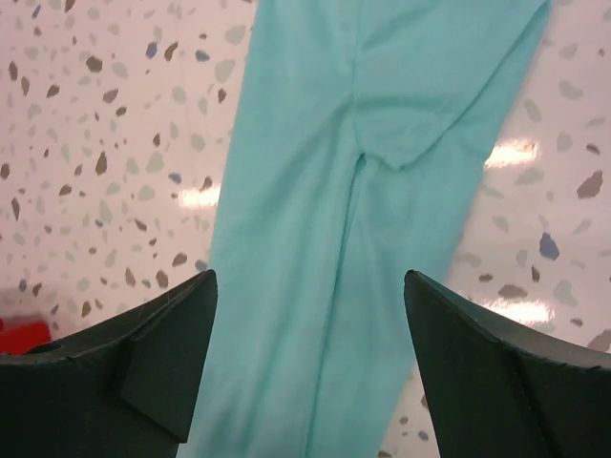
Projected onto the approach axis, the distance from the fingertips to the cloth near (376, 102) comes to 20 cm.
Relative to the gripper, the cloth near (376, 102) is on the right.
